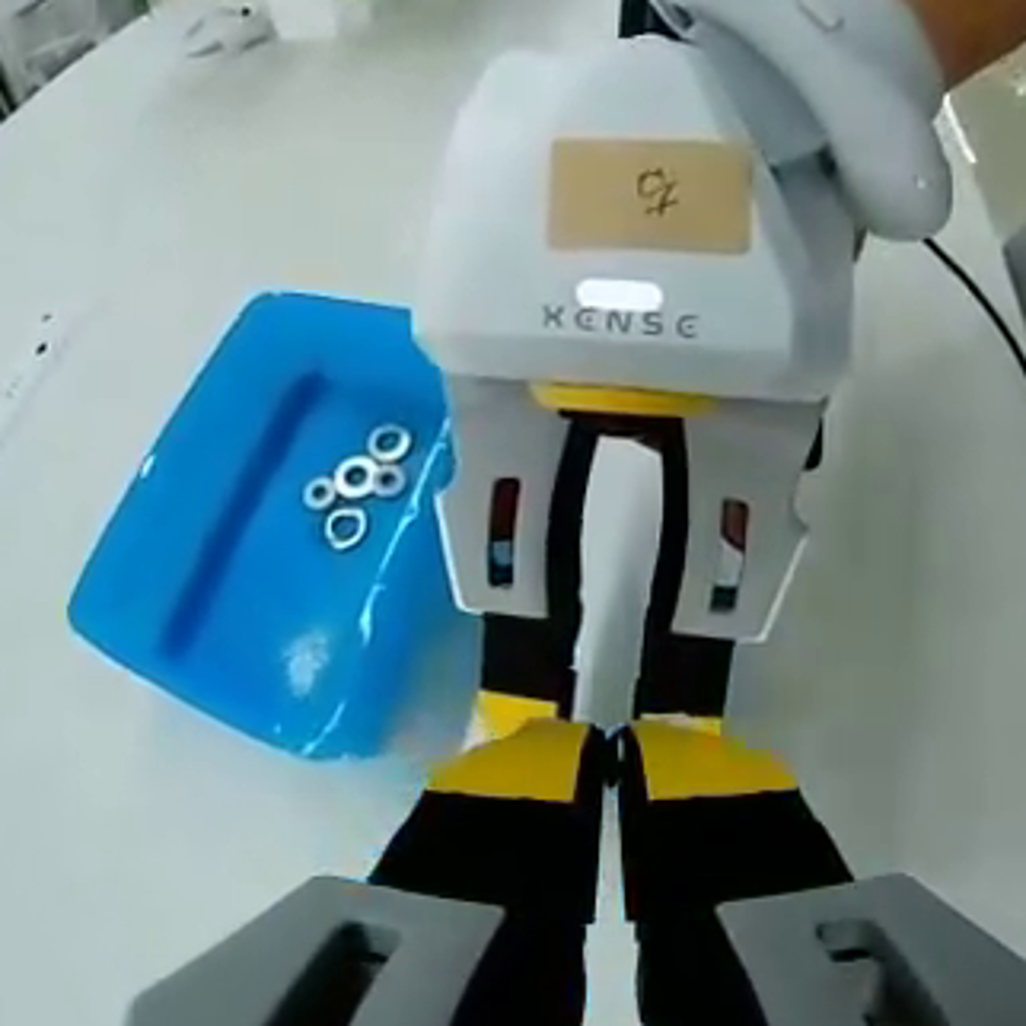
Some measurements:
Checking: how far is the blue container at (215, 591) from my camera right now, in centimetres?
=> 23.7 cm
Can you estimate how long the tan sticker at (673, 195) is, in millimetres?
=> 25 mm
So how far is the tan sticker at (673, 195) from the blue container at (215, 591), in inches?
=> 9.8 in
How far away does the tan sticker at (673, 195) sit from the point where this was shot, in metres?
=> 0.081 m
